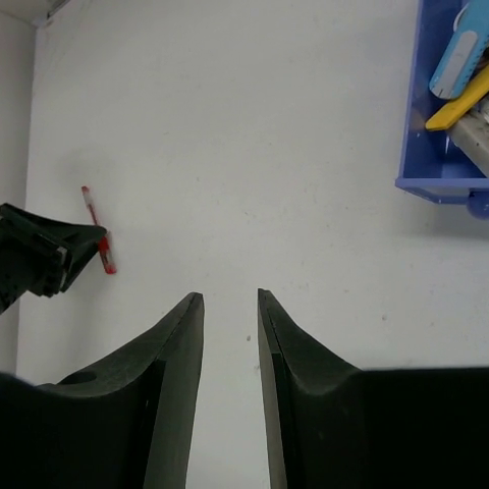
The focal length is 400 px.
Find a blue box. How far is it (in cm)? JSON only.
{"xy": [424, 168], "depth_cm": 23.6}
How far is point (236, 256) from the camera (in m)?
0.382
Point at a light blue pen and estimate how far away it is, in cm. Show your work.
Location: (481, 19)
Edges: (452, 37), (482, 53)
Size in pixels = sqrt((482 - 452)**2 + (53 - 37)**2) = 34 px
True size ~ 1.8 cm
Depth = focal length * true size / size in pixels = 400 * 1.8 / 34 = 21.2 cm
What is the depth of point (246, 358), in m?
0.368
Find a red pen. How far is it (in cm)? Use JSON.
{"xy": [105, 247], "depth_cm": 52.7}
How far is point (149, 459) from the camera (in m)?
0.068
